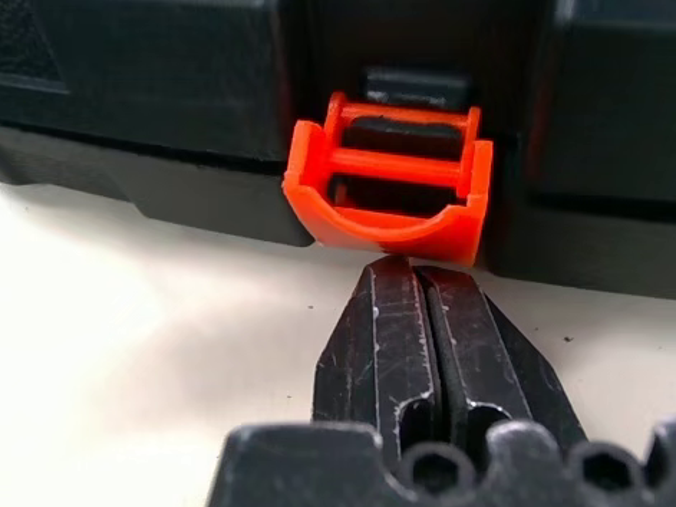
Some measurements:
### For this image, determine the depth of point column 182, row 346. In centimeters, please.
11.2 centimeters

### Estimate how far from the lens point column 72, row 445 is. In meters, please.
0.104 meters

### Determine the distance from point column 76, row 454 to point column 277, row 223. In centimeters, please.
5.5 centimeters

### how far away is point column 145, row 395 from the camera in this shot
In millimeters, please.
108 millimeters

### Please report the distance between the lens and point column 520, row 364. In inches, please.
2.6 inches

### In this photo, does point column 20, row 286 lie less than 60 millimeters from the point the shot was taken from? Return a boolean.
False

